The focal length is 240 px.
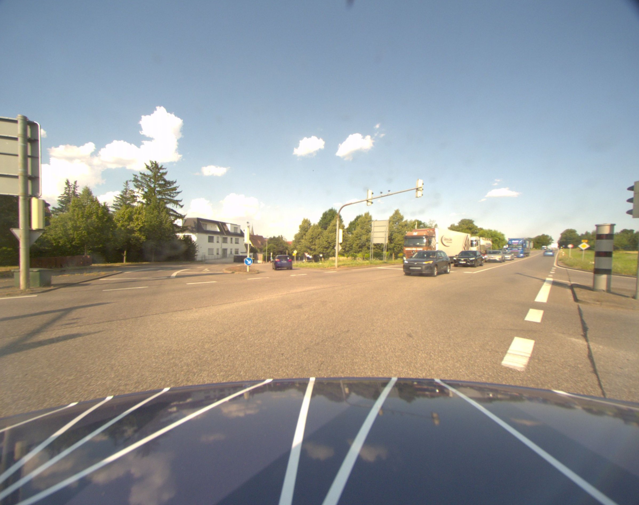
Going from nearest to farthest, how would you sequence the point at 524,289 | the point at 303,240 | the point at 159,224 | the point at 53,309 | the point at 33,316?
the point at 33,316 → the point at 53,309 → the point at 524,289 → the point at 159,224 → the point at 303,240

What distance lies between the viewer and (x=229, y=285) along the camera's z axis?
11.6m

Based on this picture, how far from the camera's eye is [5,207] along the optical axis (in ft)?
51.6

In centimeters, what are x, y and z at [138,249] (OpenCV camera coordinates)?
(-2565, -48, 3367)

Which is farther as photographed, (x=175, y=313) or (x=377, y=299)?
(x=377, y=299)

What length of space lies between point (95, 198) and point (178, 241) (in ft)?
55.9

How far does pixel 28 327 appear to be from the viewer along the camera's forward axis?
5.12m

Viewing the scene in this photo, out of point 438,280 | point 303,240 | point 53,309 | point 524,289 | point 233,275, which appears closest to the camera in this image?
point 53,309

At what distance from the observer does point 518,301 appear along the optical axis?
832 centimetres

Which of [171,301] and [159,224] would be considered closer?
[171,301]

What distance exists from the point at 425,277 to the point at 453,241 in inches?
631

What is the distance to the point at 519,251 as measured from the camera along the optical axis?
4850cm

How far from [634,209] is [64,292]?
781 inches

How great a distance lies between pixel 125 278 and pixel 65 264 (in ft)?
40.8

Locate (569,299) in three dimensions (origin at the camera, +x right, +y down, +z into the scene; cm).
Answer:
(885, 165, 880)

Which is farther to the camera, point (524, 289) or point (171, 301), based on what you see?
point (524, 289)

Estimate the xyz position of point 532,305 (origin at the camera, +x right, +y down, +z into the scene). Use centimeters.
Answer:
(672, 166, 780)

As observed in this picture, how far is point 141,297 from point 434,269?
14666 millimetres

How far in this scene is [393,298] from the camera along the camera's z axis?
8.81m

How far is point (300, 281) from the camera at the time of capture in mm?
13568

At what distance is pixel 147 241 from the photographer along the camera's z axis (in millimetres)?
34502

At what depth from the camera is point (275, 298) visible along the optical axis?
339 inches

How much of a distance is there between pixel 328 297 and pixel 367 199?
11.8 metres
